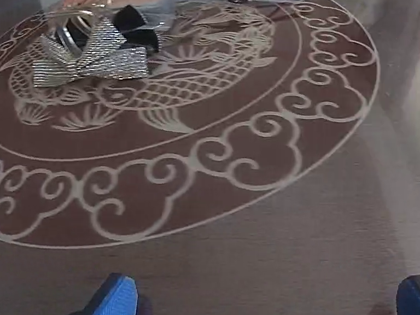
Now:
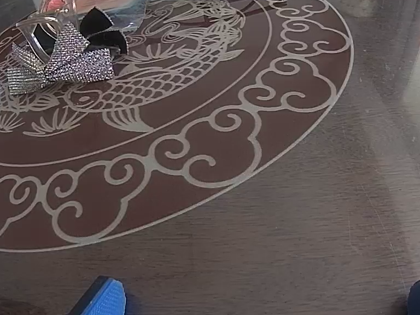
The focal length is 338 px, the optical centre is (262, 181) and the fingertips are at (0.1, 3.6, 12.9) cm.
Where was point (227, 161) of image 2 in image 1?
[270, 165]
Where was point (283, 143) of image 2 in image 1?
[321, 150]
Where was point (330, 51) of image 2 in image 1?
[358, 63]
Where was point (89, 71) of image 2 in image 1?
[123, 68]
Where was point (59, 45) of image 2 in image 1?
[93, 39]
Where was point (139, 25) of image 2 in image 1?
[170, 25]
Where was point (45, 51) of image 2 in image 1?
[77, 44]
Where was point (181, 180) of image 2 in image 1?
[225, 182]
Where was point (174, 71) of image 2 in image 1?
[210, 74]
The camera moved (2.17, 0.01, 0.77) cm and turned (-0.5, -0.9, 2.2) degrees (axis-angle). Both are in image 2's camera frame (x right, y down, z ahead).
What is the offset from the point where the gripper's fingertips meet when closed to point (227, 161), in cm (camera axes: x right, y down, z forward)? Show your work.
Same point in image 1: (270, 165)
Lens distortion: small
With the camera's turn undone = (270, 165) rotated by (0.5, 0.9, -2.2) degrees = (275, 162)
Parallax in x = 275 - 227 = 48 px
Pixels from centre = 275 - 262 = 13 px
Depth = (focal length · move right - pixels from centre · move ahead) / parallax = (338 · 2.17 - 13 · 0.77) / 48 = (733.46 - 10.01) / 48 = 723.45 / 48 = 15.1 cm
Right of the camera = (x - centre x) · depth / focal length = (227 - 262) · 15.1 / 338 = -1.6 cm
Down from the camera = (y - centre y) · depth / focal length = (161 - 181) · 15.1 / 338 = -0.9 cm
From the fingertips = (right, down, depth) - fingertips = (-1.6, -0.9, 15.1) - (0.1, 3.6, 12.9) = (-1.7, -4.5, 2.2) cm
Would the fingertips close on that exact spot? no
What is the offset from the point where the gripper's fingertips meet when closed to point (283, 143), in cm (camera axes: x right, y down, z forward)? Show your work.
Same point in image 1: (321, 150)
Lens distortion: small
With the camera's turn undone = (321, 150) rotated by (0.5, 0.9, -2.2) degrees = (325, 145)
Parallax in x = 325 - 283 = 42 px
Pixels from centre = 325 - 262 = 63 px
Depth = (focal length · move right - pixels from centre · move ahead) / parallax = (338 · 2.17 - 63 · 0.77) / 42 = (733.46 - 48.51) / 42 = 684.95 / 42 = 16.3 cm
Right of the camera = (x - centre x) · depth / focal length = (283 - 262) · 16.3 / 338 = 1.0 cm
Down from the camera = (y - centre y) · depth / focal length = (143 - 181) · 16.3 / 338 = -1.8 cm
From the fingertips = (right, down, depth) - fingertips = (1.0, -1.8, 16.3) - (0.1, 3.6, 12.9) = (0.9, -5.4, 3.4) cm
Would the fingertips close on that exact spot? no
